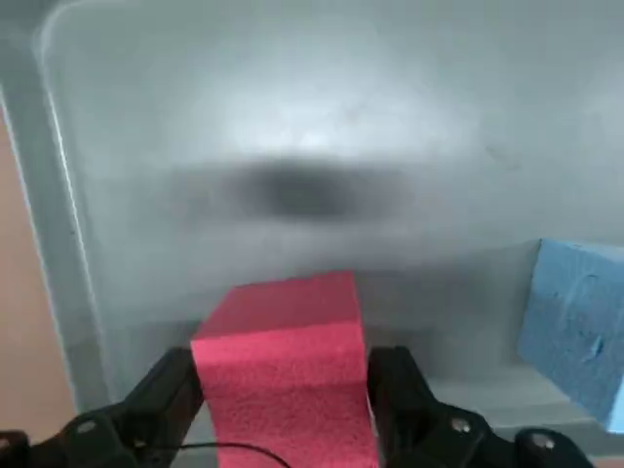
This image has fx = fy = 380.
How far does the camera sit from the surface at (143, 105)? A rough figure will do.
~174mm
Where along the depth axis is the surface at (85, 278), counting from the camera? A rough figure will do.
~188mm
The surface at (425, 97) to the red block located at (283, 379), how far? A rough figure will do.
~136mm
